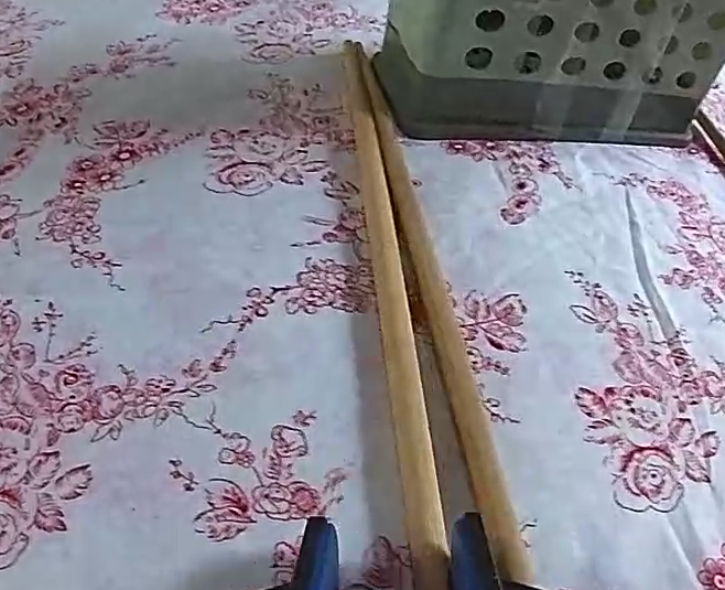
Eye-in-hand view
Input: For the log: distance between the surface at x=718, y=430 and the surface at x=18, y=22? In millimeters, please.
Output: Around 300 mm, point to point.
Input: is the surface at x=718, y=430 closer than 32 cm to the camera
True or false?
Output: true
